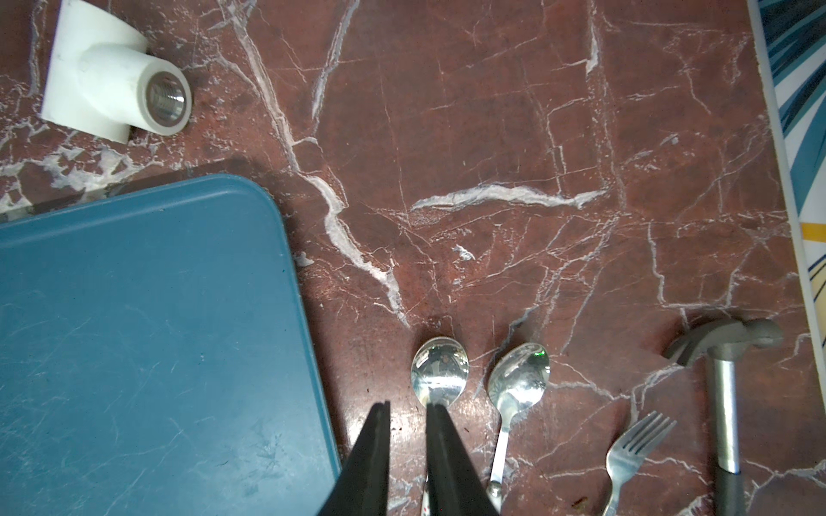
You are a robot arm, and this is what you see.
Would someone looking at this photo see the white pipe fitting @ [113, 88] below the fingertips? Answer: No.
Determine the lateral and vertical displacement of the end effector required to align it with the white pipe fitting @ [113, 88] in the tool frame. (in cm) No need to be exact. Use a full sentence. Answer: It's 15 centimetres to the left and 9 centimetres up in the gripper's frame.
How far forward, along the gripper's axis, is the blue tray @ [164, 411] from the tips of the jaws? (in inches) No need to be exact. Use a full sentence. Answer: In the gripper's forward direction, the gap from the tips to the blue tray @ [164, 411] measures 2 inches.
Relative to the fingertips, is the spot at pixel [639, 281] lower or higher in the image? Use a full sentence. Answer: In the image, the spot at pixel [639, 281] appears higher than the fingertips.
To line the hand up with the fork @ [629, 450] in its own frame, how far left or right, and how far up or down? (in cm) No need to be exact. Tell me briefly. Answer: Go 15 centimetres to the right and 11 centimetres down.
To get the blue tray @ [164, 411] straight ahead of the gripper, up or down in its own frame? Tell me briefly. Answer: You'd move down.
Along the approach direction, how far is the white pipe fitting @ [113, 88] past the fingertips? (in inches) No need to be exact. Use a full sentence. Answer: For the fingertips to be even with the white pipe fitting @ [113, 88], the arm must advance 4 inches.
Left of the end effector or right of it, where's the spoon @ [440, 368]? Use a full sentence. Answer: To center on the spoon @ [440, 368], the arm must translate right.
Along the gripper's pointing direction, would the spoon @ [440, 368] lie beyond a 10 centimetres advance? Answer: no
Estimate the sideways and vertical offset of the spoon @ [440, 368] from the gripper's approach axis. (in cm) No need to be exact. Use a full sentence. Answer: Move the gripper 2 centimetres to the right and 4 centimetres down.
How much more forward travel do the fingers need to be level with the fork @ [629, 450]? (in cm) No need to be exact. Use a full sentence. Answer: The approach-axis offset between the TCP and the fork @ [629, 450] is 6 centimetres.
